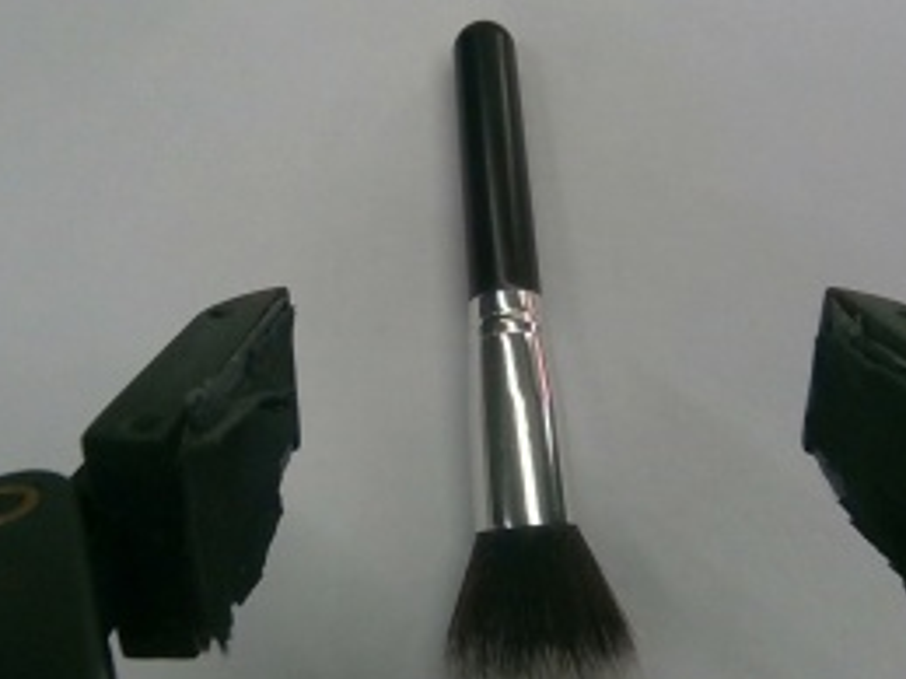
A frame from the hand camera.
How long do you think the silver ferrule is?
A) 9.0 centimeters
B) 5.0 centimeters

B)

